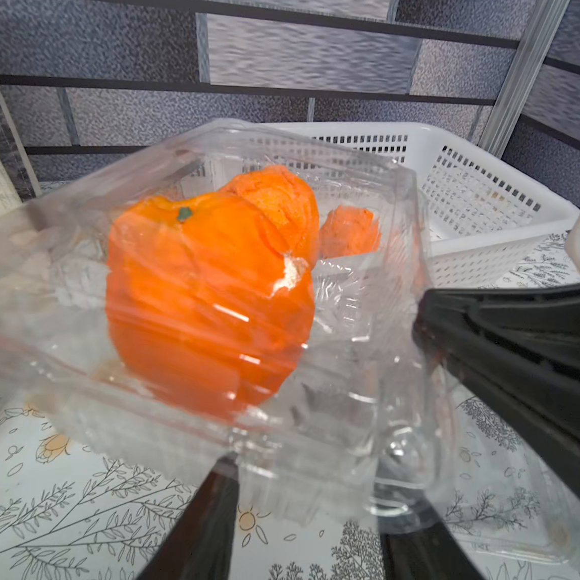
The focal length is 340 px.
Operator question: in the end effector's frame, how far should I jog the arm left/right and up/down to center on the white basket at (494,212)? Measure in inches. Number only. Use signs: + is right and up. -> (+9.2, -1.4)
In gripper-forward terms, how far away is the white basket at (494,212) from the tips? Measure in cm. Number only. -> 34.0
